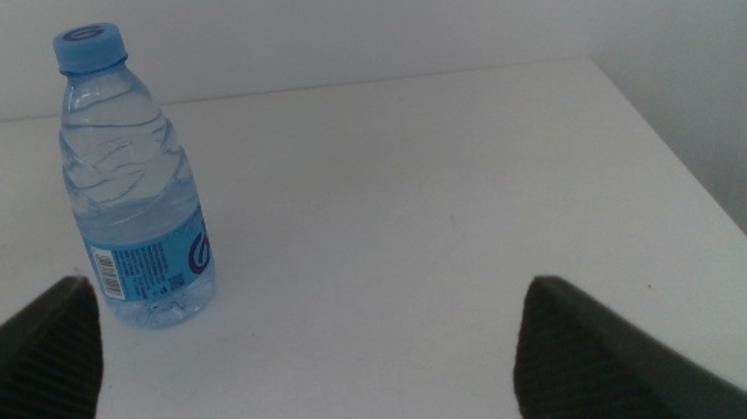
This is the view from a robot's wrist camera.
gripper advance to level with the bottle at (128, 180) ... 21 centimeters
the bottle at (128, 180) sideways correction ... left by 8 centimeters
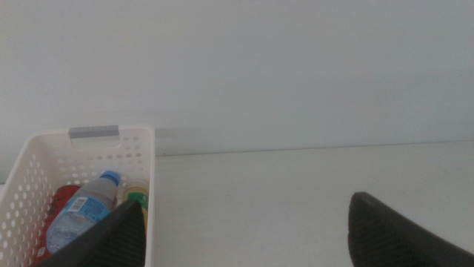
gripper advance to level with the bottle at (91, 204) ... 29 centimeters
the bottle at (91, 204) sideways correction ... left by 20 centimeters
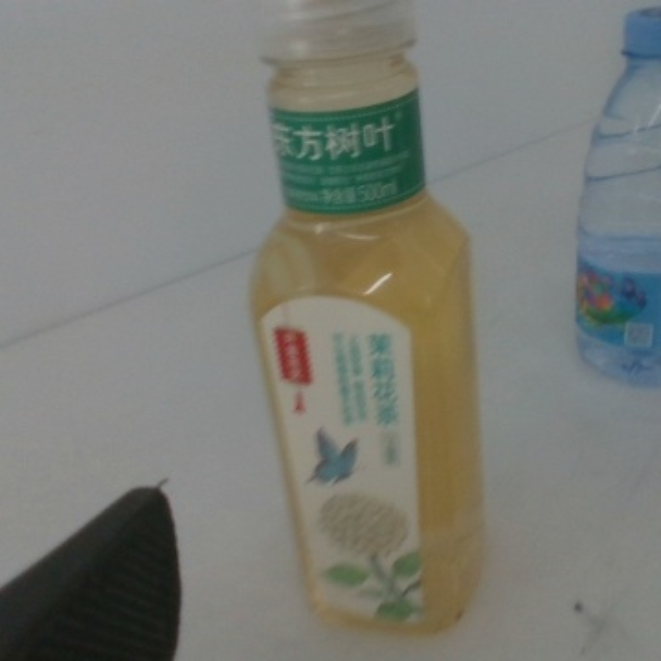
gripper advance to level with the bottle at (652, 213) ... 22 centimeters
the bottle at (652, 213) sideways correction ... right by 10 centimeters
